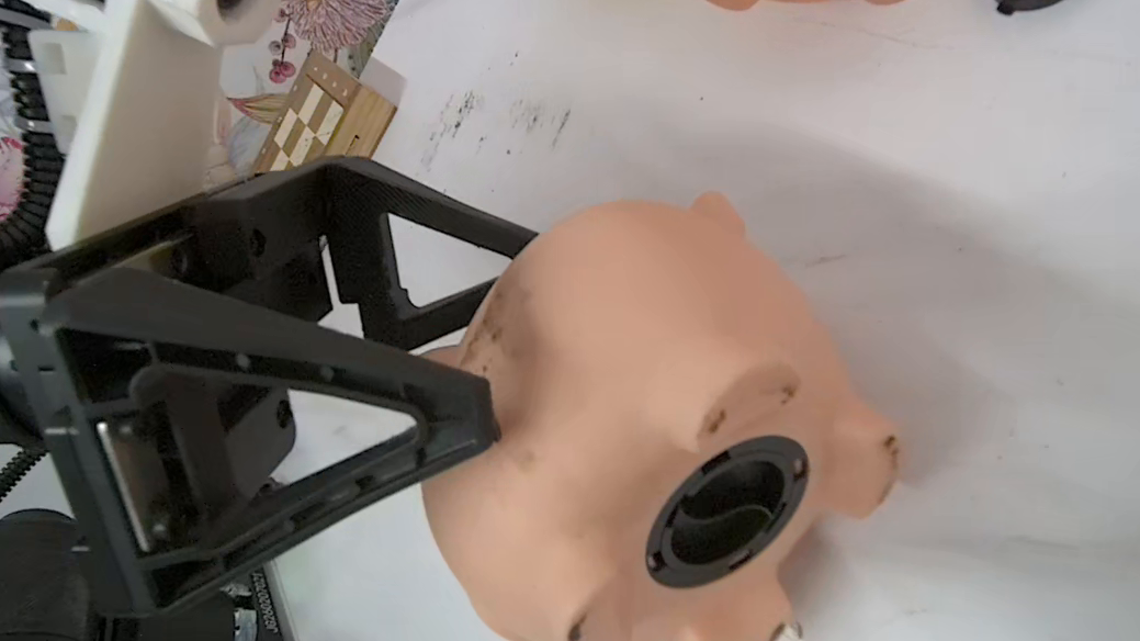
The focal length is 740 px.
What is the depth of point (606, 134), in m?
0.33
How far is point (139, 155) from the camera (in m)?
0.17
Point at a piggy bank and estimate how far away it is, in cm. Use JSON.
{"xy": [685, 422], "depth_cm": 13.5}
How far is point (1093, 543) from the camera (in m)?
0.17
